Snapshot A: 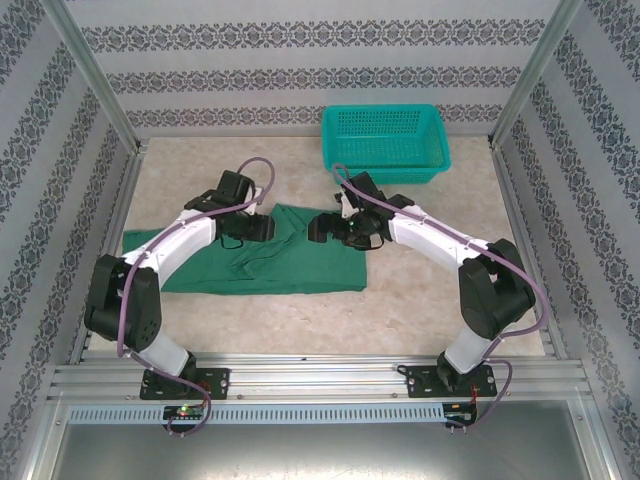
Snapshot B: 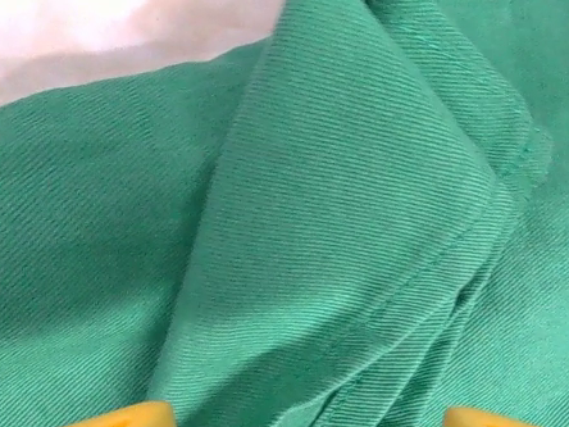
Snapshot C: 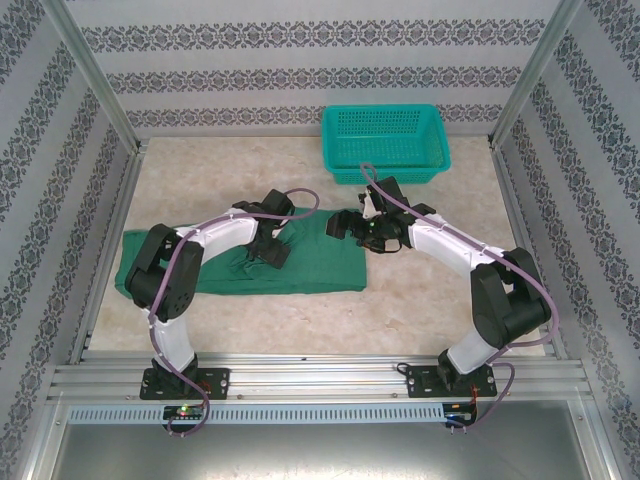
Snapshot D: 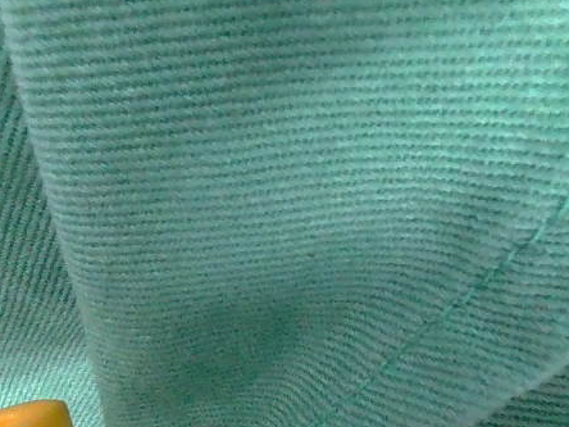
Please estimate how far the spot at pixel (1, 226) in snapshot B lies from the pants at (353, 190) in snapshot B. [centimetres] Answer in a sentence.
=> The straight-line distance between the spot at pixel (1, 226) in snapshot B and the pants at (353, 190) in snapshot B is 9.5 centimeters.
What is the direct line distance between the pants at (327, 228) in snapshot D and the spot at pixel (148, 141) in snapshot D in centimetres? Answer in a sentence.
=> In the real scene, the pants at (327, 228) in snapshot D and the spot at pixel (148, 141) in snapshot D are separated by 2.5 centimeters, point to point.
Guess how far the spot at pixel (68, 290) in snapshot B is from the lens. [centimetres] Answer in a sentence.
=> The z-distance from the camera to the spot at pixel (68, 290) in snapshot B is 14.4 centimeters.
